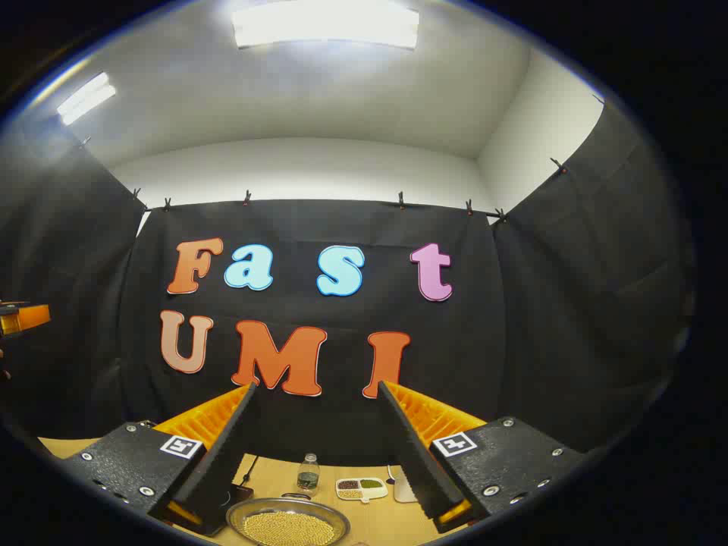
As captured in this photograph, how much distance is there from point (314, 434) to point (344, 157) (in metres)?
2.449

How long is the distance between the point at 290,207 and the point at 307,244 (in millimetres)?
239

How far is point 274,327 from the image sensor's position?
0.801m

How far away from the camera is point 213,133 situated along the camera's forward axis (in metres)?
1.830

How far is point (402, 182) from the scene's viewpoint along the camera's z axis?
2133mm

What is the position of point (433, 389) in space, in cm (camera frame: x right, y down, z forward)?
(27.8, 47.9, 78.4)

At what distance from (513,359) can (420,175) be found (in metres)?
2.034

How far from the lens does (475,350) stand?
2.791ft

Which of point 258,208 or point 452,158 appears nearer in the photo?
point 258,208

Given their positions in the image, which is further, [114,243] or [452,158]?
[452,158]

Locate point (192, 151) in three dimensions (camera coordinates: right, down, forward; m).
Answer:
(-1.819, -1.608, 1.894)

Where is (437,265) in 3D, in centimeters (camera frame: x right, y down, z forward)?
(30.4, -3.4, 96.1)

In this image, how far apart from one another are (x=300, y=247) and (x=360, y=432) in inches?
33.83

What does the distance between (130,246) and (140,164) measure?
2.218m

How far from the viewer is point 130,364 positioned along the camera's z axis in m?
0.626

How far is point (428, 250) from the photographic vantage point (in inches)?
38.76

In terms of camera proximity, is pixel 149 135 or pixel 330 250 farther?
pixel 149 135

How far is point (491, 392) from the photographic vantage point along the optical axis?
788mm

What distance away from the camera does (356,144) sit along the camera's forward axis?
225.6 centimetres

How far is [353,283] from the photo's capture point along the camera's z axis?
2.939ft

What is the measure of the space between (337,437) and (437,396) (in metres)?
0.409
